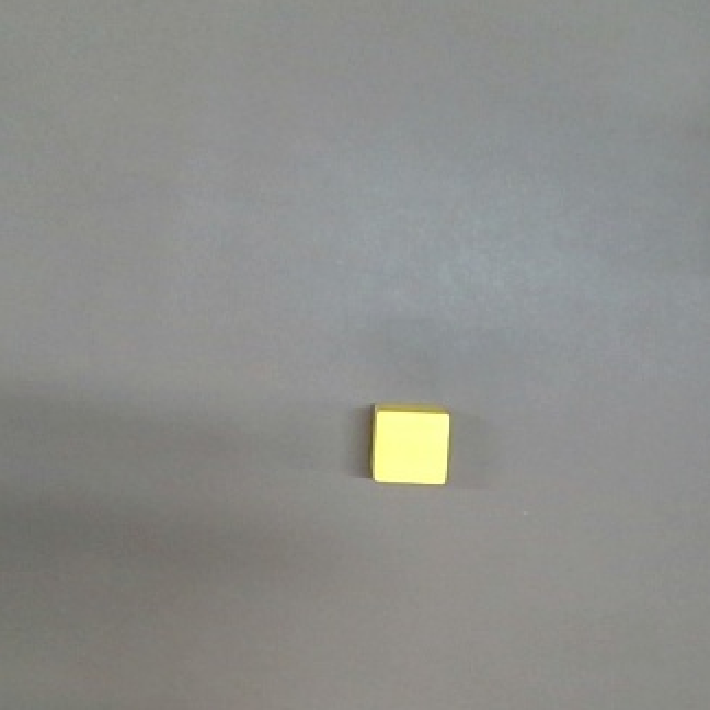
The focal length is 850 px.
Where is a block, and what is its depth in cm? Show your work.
Location: (410, 448)
Edge pixels: (371, 445), (450, 445)
Size in pixels = 450 − 371 = 79 px
Actual size ≈ 5.4 cm
Depth = focal length × actual size ÷ size in pixels = 850 × 5.4 ÷ 79 = 58.1 cm
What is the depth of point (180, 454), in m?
0.621
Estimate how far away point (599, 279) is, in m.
0.610
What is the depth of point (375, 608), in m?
0.643
